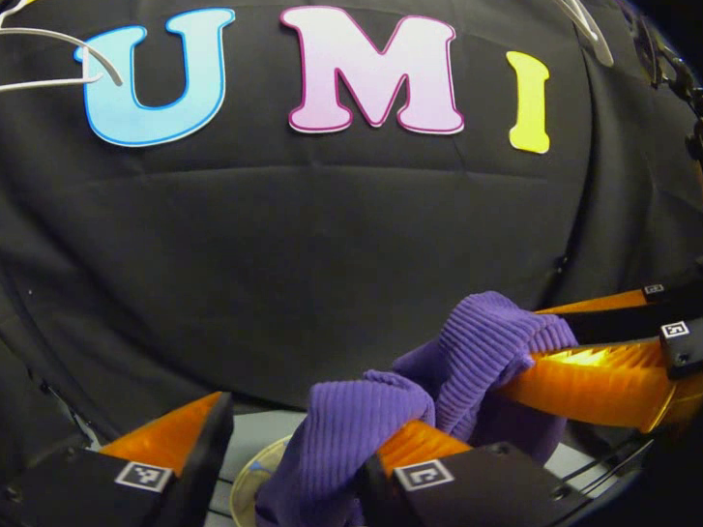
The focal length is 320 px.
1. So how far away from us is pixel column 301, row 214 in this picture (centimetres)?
51.7
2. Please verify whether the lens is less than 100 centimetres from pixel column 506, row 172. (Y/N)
Y.
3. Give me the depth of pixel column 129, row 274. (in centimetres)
49.9
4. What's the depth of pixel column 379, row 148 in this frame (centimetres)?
50.1
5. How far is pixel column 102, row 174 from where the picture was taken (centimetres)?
40.5
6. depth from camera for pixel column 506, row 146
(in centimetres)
55.1
